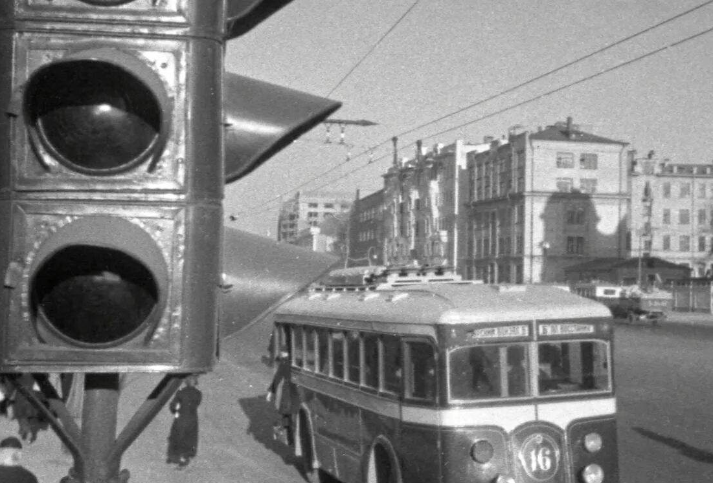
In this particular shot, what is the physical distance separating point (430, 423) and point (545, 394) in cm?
122

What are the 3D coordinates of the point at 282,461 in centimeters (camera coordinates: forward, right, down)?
(1641, -108, 328)

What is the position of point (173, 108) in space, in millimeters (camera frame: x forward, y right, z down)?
(2785, -460, -338)

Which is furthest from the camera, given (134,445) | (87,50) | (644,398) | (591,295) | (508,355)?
(591,295)

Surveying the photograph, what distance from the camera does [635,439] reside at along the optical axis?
17.9m

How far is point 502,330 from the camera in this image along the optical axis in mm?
10979

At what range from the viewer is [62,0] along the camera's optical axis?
283 centimetres

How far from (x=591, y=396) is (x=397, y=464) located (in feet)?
6.89

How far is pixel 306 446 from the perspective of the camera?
15068 mm

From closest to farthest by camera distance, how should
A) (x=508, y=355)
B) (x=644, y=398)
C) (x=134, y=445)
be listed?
(x=508, y=355) → (x=134, y=445) → (x=644, y=398)

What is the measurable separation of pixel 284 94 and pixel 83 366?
3.06 feet

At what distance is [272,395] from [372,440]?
751cm

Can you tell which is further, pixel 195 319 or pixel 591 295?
pixel 591 295

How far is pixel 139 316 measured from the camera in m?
2.73

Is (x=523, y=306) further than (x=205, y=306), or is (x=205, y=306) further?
(x=523, y=306)

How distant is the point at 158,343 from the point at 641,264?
71.8m

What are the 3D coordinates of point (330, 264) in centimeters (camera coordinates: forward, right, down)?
(321, -7, 7)

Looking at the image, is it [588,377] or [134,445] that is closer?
[588,377]

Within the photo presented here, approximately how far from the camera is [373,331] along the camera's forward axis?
483 inches

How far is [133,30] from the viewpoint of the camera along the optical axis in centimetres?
280

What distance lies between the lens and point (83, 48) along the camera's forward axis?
278cm

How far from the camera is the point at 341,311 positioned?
13.7 metres

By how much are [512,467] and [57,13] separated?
8.46 m
